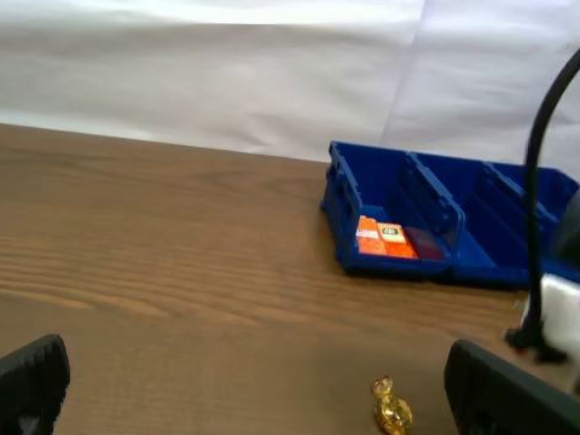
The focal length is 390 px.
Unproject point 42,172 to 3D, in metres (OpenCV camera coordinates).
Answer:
(-0.309, -0.057, 0.458)

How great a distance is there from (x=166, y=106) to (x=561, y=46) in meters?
0.541

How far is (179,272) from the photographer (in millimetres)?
359

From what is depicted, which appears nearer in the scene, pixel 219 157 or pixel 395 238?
pixel 395 238

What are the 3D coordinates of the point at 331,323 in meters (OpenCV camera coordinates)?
(0.035, 0.091, 0.342)

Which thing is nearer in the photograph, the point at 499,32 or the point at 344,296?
the point at 344,296

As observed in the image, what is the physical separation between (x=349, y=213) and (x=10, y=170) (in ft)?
1.342

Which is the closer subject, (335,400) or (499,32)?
(335,400)

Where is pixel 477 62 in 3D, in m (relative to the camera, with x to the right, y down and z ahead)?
(0.252, -0.210, 0.556)

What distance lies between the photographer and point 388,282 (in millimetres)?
406

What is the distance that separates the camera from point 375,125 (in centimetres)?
59.2

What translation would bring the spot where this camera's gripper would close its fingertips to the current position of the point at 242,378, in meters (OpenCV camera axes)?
(-0.025, 0.080, 0.182)

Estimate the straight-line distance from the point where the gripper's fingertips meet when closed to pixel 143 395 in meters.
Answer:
0.197

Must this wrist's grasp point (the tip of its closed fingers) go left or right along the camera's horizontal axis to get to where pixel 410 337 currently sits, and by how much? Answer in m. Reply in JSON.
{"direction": "right", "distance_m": 0.111}

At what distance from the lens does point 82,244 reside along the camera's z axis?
0.363m

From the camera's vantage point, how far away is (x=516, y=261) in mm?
431

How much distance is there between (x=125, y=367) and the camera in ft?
0.869

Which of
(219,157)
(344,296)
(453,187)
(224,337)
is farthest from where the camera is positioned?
(219,157)

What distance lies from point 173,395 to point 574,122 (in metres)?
0.666

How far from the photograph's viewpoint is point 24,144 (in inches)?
20.07

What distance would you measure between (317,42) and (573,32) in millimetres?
331

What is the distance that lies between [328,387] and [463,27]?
0.483 m

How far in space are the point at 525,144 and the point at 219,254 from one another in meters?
0.512

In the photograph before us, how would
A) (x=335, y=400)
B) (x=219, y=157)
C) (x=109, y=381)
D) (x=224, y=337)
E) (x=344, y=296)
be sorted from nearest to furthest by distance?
(x=109, y=381), (x=335, y=400), (x=224, y=337), (x=344, y=296), (x=219, y=157)

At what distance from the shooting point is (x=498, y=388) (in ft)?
0.251

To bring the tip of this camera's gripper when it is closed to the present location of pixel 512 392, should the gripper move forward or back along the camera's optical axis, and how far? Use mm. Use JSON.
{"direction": "back", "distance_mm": 22}

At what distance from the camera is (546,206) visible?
1.699ft
